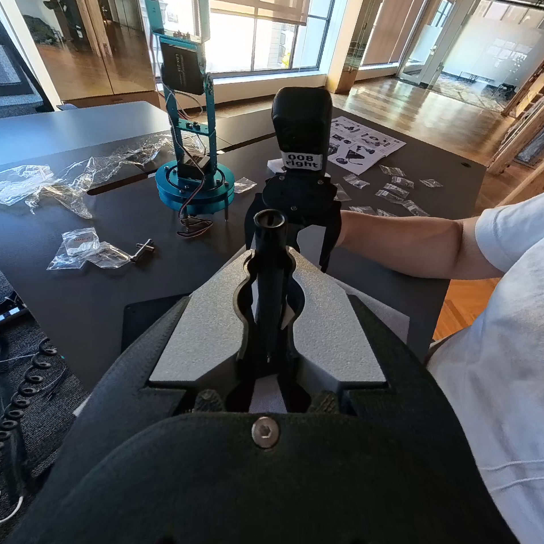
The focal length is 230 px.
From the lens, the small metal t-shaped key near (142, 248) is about 34 centimetres away.
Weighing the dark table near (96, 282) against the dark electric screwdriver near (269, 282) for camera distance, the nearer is the dark electric screwdriver.
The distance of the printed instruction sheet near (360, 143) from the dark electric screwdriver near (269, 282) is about 82 centimetres.
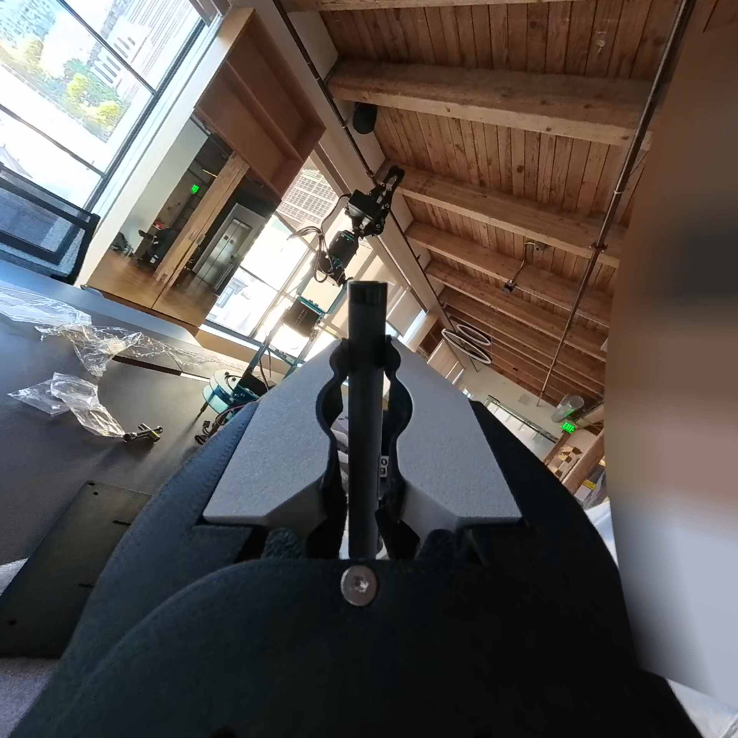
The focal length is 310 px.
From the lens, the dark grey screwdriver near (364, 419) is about 15 centimetres away.
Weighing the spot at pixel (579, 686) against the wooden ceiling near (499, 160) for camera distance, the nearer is the spot at pixel (579, 686).
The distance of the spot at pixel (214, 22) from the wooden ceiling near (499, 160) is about 259 centimetres.
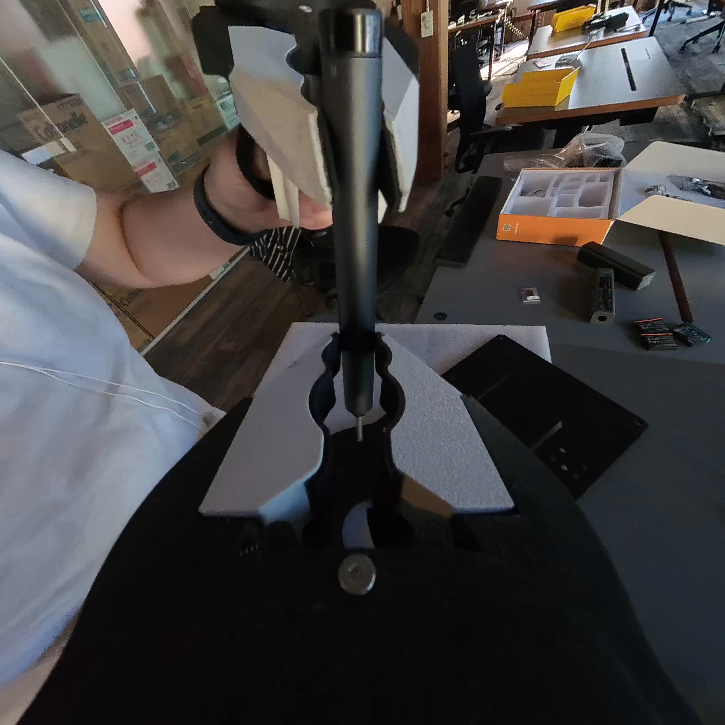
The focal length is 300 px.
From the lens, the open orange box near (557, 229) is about 89 centimetres away.
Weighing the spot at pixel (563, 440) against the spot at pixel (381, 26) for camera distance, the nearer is the spot at pixel (381, 26).
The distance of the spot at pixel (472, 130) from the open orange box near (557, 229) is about 169 centimetres.
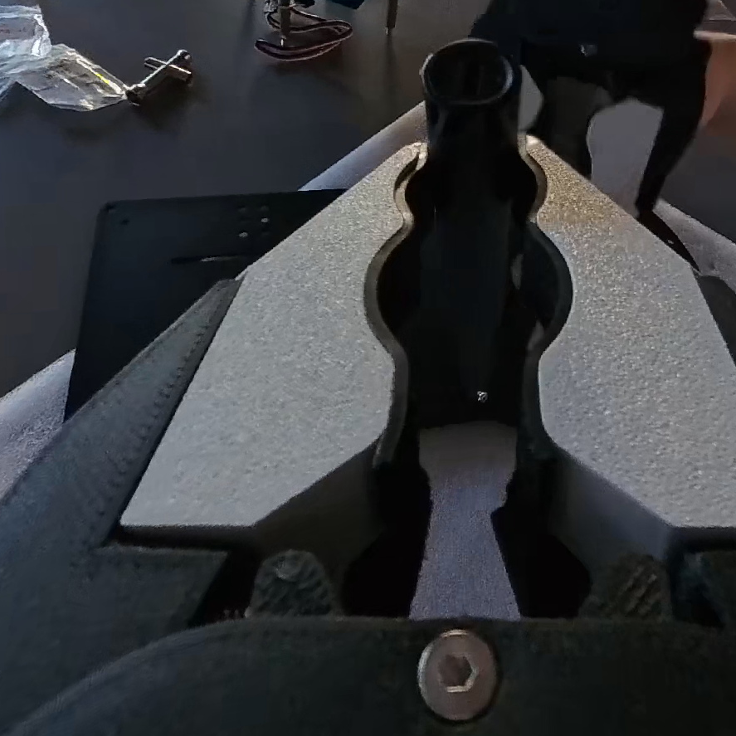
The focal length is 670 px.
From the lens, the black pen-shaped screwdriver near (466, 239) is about 13 centimetres away.
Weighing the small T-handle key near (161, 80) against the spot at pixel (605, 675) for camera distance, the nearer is the spot at pixel (605, 675).
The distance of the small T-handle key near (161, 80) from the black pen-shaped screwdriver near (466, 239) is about 30 centimetres.
